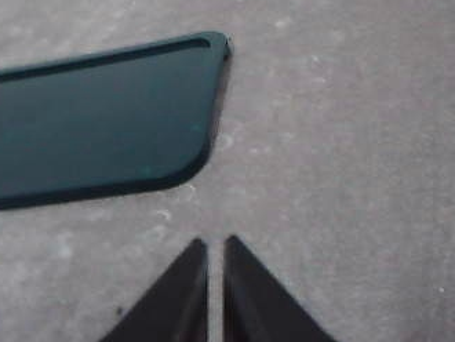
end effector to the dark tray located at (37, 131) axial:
0.279 meters.
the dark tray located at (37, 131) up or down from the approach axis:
Down.
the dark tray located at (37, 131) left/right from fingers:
0.117 meters to the left.
